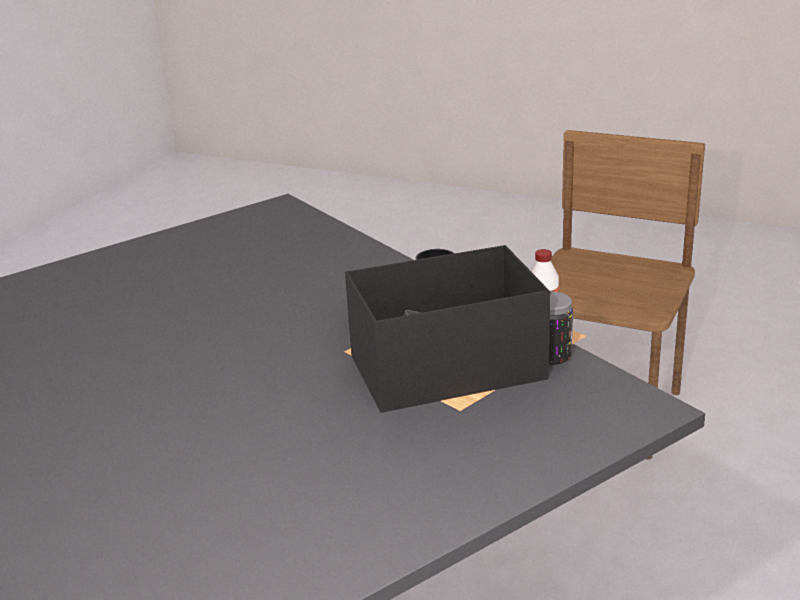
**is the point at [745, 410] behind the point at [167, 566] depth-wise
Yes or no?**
yes

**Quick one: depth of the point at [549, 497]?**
approx. 5.0ft

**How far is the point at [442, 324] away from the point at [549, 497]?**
approx. 1.1ft

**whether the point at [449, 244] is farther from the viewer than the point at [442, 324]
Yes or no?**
yes

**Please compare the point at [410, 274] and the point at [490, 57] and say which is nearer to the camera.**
the point at [410, 274]

